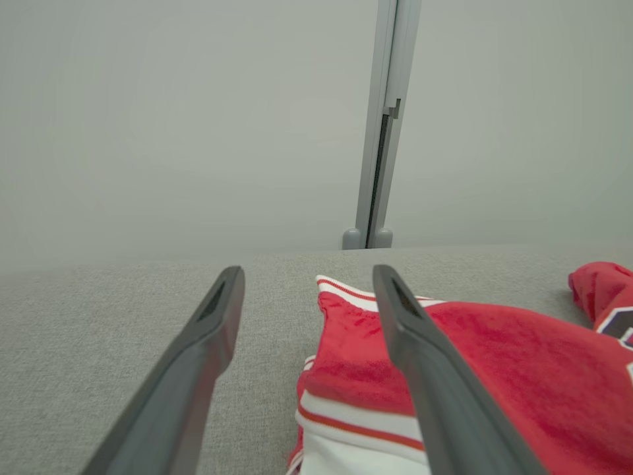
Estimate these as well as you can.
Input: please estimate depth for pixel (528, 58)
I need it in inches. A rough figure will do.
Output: 23 inches
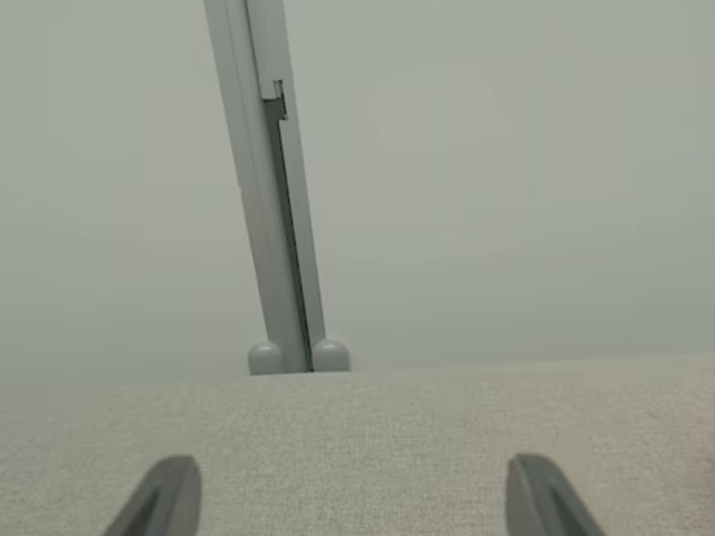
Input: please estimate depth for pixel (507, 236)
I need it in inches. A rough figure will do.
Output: 30 inches
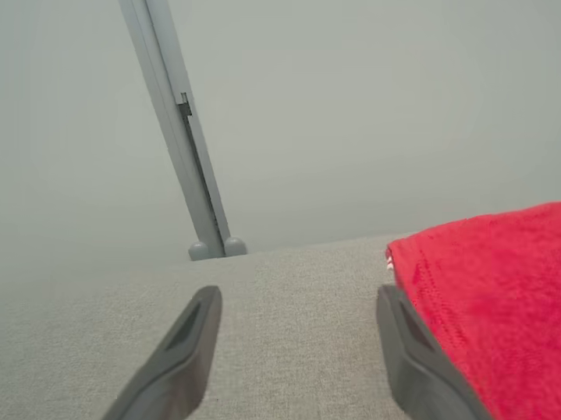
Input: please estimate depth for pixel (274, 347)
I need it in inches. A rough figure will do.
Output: 10 inches
